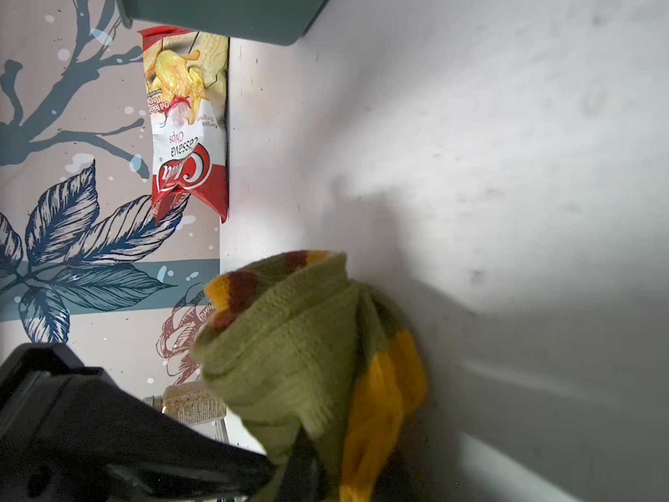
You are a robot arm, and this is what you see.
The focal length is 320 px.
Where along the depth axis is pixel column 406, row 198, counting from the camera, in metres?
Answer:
0.091
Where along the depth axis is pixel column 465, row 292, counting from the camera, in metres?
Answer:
0.075
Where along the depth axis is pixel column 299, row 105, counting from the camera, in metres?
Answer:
0.176
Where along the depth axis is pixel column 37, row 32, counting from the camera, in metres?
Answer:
0.524
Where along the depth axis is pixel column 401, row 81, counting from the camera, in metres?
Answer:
0.091
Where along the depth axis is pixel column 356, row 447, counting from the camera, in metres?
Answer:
0.075
